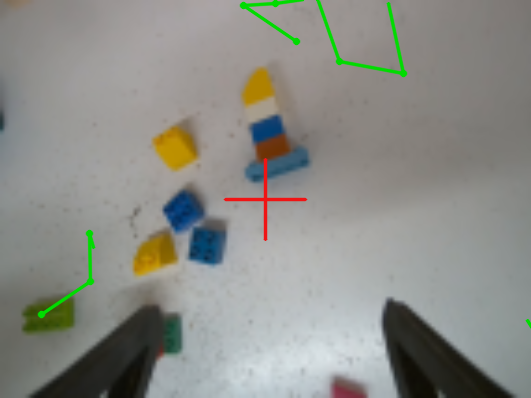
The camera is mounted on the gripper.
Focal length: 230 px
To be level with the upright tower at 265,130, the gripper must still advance 166 millimeters.
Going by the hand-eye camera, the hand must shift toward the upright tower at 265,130 up.
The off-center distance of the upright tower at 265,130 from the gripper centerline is 4 millimeters left.
